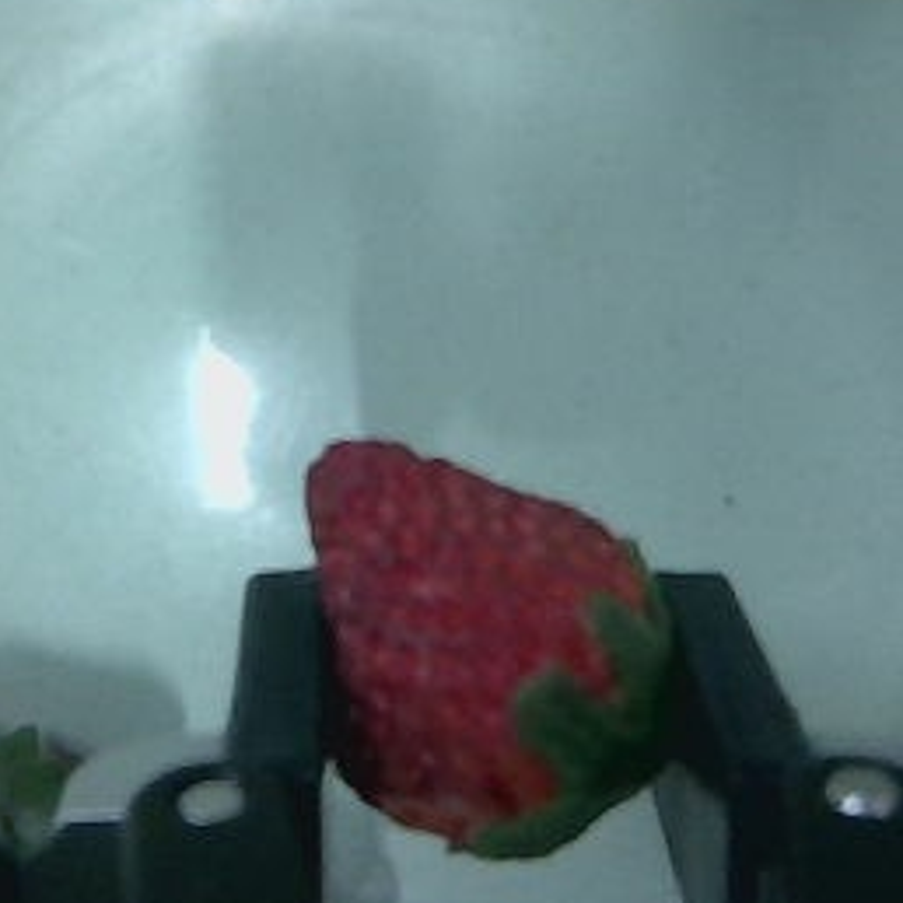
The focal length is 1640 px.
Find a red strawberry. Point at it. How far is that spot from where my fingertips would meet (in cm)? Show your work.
Where the fingertips would meet: at (496, 674), depth ≈ 15.9 cm
Red strawberry: at (502, 631), depth ≈ 13.7 cm
Forward = object depth - fingertip depth = 13.7 - 15.9 = -2.2 cm
Right of the fingertips ≈ -0.1 cm
Down from the fingertips ≈ -0.9 cm
Distance = √(forward² + right² + down²) = √((-2.2)² + (-0.1)² + (-0.9)²) = 2.4 cm
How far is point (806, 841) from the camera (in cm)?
10.6
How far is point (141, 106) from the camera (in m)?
0.16
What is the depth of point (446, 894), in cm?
20.0
